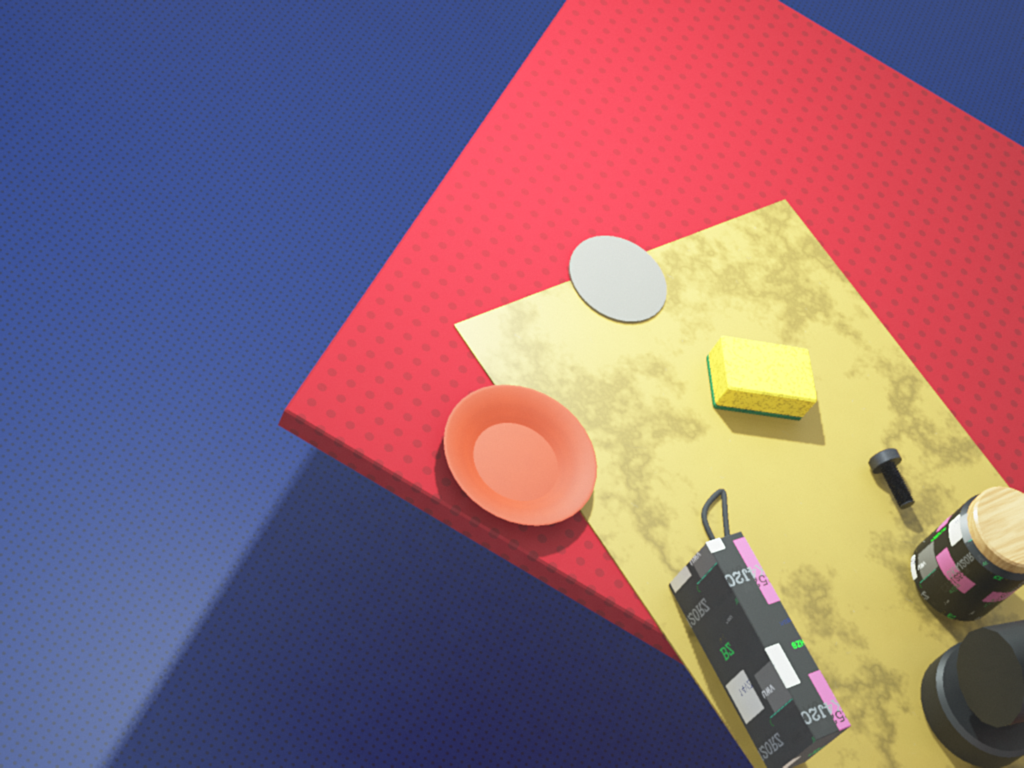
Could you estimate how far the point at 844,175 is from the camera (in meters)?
1.888

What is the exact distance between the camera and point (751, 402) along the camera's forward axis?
163.9cm

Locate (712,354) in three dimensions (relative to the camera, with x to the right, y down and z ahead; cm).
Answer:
(19.0, -2.8, 166.2)

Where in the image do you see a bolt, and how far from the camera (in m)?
(892, 475), 1.648 m

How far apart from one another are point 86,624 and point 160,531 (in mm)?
149

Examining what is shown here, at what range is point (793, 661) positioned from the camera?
55.97 inches

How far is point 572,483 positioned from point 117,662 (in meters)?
0.695

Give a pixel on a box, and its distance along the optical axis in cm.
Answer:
[757,653], 143.0 cm

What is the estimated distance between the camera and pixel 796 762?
1.447m

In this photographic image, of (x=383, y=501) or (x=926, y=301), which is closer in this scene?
(x=926, y=301)

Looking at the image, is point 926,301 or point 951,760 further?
point 926,301

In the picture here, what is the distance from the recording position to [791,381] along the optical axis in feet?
5.401

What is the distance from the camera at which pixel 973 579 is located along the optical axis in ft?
5.075

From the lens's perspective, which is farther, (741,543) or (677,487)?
(677,487)

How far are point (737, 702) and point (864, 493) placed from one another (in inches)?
11.18

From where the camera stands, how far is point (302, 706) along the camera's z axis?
200.9 cm

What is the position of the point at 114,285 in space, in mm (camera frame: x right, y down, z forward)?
(-507, -126, 2234)

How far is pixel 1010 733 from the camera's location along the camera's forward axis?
59.57 inches

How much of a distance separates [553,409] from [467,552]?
66.5 cm
